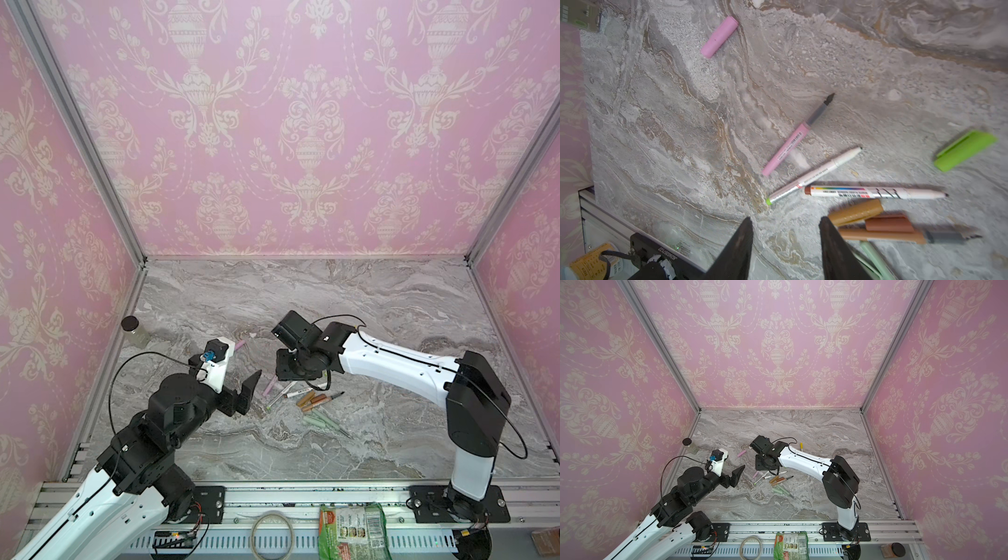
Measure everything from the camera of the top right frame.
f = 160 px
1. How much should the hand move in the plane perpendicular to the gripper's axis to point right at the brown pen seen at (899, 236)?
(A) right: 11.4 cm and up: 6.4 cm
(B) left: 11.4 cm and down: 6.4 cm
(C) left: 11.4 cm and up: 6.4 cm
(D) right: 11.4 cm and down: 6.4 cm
D
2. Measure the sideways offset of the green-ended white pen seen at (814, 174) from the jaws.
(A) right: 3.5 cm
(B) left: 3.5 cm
A
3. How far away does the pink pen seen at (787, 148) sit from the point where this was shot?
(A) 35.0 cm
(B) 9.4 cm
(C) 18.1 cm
C
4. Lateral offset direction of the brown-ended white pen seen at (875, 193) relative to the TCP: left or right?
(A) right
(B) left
A
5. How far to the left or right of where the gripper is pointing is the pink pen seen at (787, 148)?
right: 0.5 cm
